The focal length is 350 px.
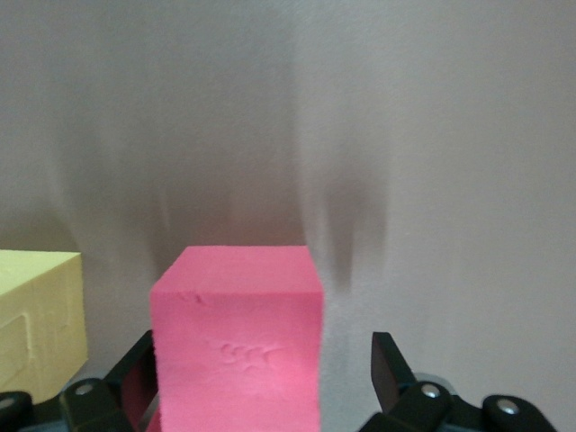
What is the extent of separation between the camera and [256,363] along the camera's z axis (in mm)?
115

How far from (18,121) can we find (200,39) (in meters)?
0.093

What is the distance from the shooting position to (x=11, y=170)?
0.545 ft

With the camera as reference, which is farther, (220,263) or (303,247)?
(303,247)

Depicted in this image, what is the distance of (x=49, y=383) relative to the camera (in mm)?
152

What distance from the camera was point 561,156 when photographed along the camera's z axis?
178 millimetres

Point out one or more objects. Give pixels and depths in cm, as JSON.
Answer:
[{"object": "yellow cube", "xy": [36, 305], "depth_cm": 14.3}]

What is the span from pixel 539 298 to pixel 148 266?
8.39 inches

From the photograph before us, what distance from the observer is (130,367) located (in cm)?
11.9

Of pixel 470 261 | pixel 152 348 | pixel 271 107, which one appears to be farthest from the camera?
pixel 470 261

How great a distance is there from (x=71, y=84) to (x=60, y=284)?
0.305 ft

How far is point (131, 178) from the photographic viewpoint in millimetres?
170

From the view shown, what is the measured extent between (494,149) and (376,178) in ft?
0.204

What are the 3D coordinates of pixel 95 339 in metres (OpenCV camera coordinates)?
(-0.103, 0.064, 0.183)

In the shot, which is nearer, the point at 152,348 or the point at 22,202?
the point at 152,348

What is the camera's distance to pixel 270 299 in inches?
4.35

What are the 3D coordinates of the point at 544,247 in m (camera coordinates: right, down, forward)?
(0.138, 0.015, 0.188)

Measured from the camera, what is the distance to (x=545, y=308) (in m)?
0.195
